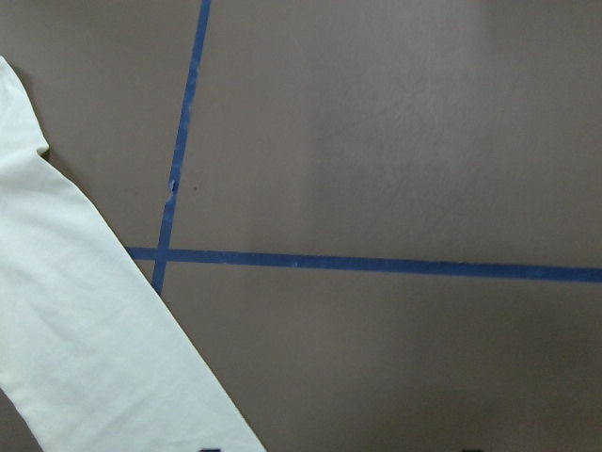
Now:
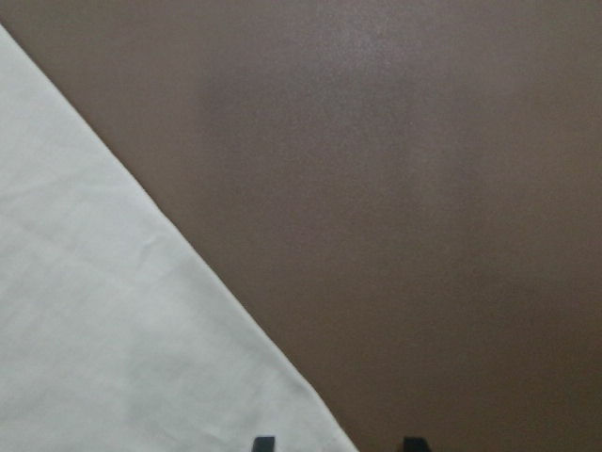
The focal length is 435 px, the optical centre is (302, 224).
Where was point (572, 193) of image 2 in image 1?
out of view
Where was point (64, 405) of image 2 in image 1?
out of view
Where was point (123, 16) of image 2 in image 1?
[254, 337]
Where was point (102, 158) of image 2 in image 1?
[242, 428]
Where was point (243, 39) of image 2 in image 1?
[321, 358]
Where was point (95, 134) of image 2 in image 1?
[238, 411]
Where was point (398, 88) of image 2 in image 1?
[411, 399]
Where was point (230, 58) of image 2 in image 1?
[314, 370]
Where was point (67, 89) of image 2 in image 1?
[222, 380]
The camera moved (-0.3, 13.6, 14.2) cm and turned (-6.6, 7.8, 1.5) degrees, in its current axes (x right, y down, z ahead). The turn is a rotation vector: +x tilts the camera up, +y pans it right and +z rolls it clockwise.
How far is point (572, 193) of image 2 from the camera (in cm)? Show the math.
Same point in image 1: out of view, so can't triangulate
Estimated depth ~ 16.2 cm
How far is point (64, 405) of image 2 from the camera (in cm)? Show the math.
Same point in image 1: out of view, so can't triangulate
Estimated depth ~ 15.9 cm
